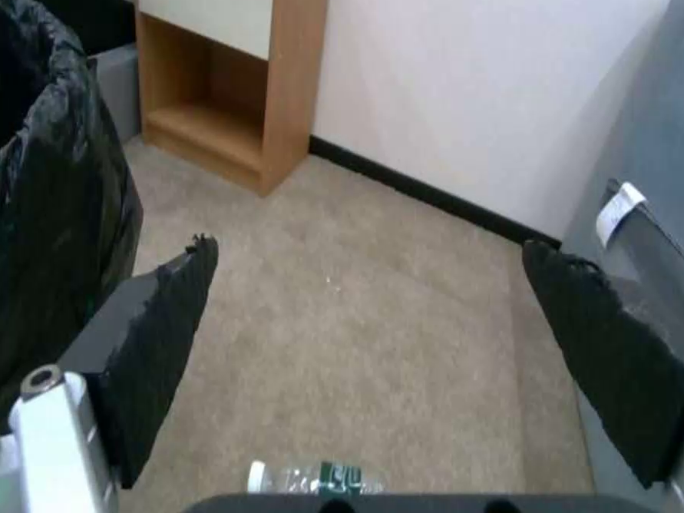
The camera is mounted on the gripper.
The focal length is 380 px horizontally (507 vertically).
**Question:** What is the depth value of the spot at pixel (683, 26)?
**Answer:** I'd say 31.4 inches.

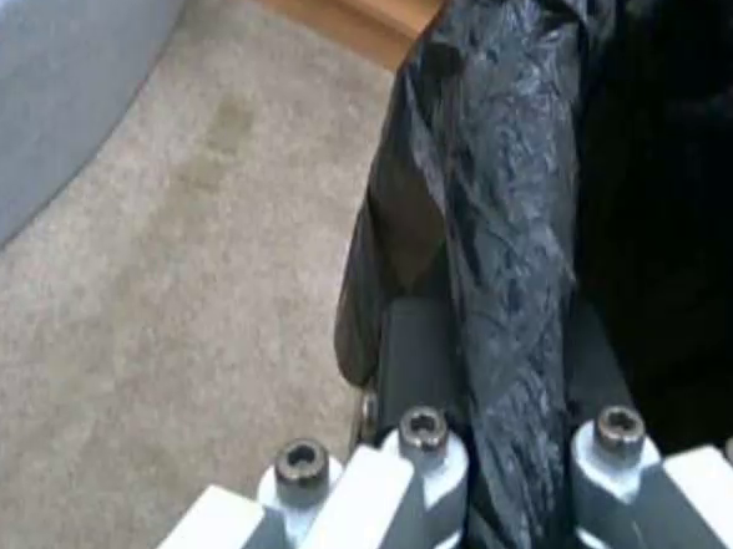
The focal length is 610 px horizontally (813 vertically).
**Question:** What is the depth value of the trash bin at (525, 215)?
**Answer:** I'd say 4.0 inches.

